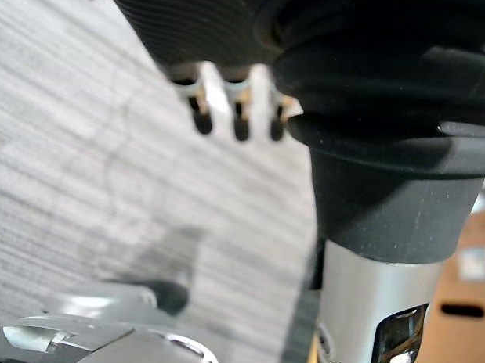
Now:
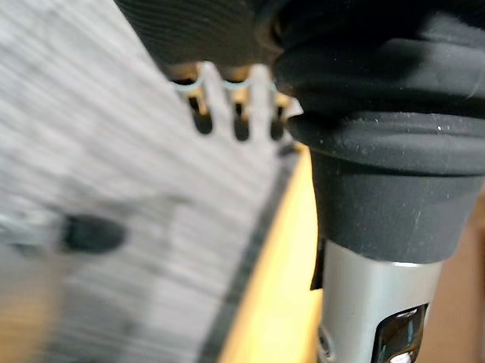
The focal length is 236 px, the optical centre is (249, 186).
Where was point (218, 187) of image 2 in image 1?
[267, 242]
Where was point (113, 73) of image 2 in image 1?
[172, 151]
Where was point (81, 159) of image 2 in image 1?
[150, 231]
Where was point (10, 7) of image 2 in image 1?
[89, 110]
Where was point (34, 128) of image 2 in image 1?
[113, 210]
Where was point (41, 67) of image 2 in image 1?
[116, 157]
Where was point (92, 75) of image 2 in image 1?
[155, 156]
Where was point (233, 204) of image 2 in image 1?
[283, 258]
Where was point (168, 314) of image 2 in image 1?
out of view
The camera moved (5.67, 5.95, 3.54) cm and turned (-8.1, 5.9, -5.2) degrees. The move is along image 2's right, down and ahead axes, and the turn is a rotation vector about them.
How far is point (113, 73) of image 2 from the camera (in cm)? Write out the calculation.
Same point in image 1: (172, 151)
Lens distortion: small
With the camera's turn undone = (172, 151) rotated by (8.1, -5.9, 5.2) degrees = (146, 105)
Disparity in x = 146 - 113 = 33 px
Pixels from centre = 146 - 249 = -103 px
Depth = (focal length * move right - pixels from centre * move ahead) / disparity = (236 * 5.67 - (-103) * 3.54) / 33 = (1338.12 - (-364.62)) / 33 = 1702.74 / 33 = 51.6 cm
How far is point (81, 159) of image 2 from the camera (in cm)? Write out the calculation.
Same point in image 1: (150, 231)
Lens distortion: small
With the camera's turn undone = (150, 231) rotated by (8.1, -5.9, 5.2) degrees = (119, 188)
Disparity in x = 119 - 81 = 38 px
Pixels from centre = 119 - 249 = -130 px
Depth = (focal length * move right - pixels from centre * move ahead) / disparity = (236 * 5.67 - (-130) * 3.54) / 38 = (1338.12 - (-460.2)) / 38 = 1798.32 / 38 = 47.3 cm
